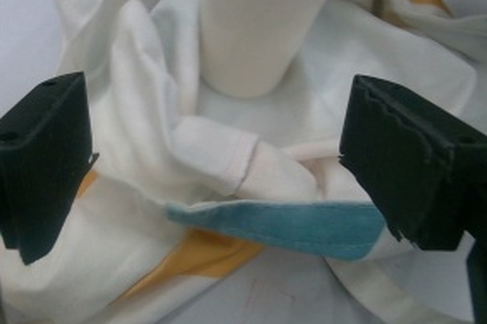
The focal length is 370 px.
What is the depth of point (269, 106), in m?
0.249
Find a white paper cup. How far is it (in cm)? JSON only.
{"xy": [269, 5], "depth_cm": 18.4}
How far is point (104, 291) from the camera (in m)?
0.166
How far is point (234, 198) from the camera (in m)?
0.158
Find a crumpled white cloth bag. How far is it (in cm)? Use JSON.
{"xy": [215, 156], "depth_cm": 16.2}
